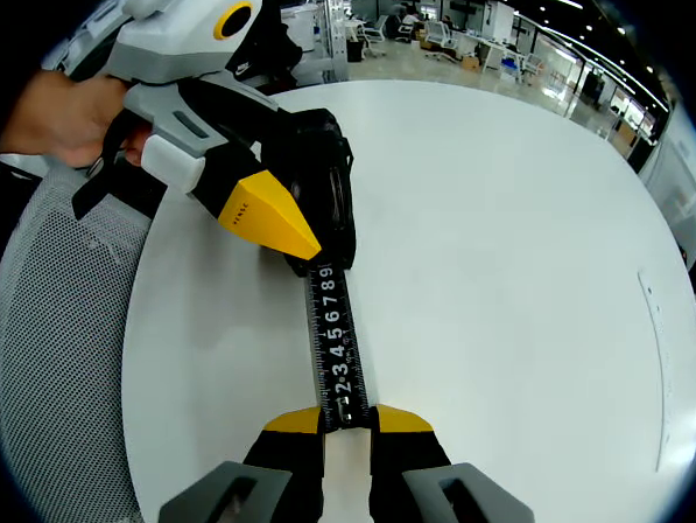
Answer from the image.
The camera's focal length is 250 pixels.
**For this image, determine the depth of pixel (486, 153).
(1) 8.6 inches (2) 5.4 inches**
(1) 8.6 inches

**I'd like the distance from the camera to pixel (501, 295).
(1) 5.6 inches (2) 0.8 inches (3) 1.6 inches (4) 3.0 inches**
(1) 5.6 inches

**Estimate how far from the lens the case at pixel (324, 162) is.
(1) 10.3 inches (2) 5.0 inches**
(2) 5.0 inches

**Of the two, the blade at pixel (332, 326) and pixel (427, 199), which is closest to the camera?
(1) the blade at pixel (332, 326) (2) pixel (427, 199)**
(1) the blade at pixel (332, 326)

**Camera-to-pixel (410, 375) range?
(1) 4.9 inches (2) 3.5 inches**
(1) 4.9 inches

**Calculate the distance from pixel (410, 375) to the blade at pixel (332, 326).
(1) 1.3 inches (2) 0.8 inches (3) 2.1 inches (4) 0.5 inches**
(3) 2.1 inches

